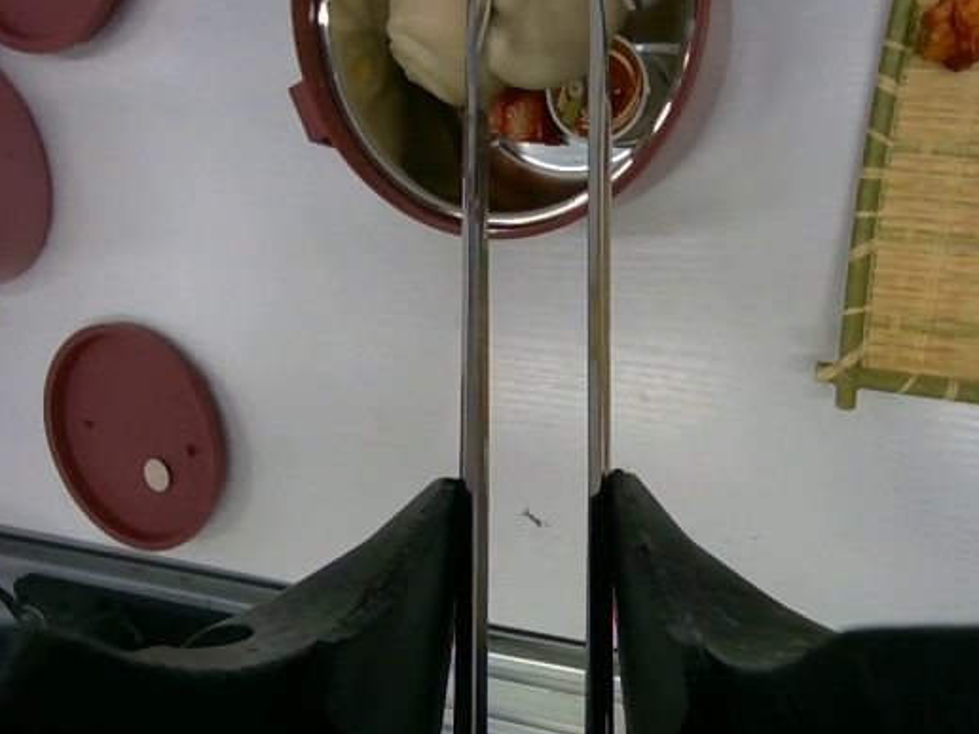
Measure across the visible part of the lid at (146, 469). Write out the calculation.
Physical size ≈ 14.4 cm
Opposite edges: (99, 326), (173, 548)
Size in pixels = √((173 − 99)² + (548 − 326)²) = 234 px
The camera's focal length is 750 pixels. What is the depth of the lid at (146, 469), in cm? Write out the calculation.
Depth = focal length × physical size / size in pixels = 750 × 14.4 / 234 = 46.2 cm
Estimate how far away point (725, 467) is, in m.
0.36
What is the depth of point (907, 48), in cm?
27.7
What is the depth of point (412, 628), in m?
0.09
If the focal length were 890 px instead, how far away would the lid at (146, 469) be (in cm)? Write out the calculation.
Depth = focal length × physical size / size in pixels = 890 × 14.4 / 234 = 54.8 cm
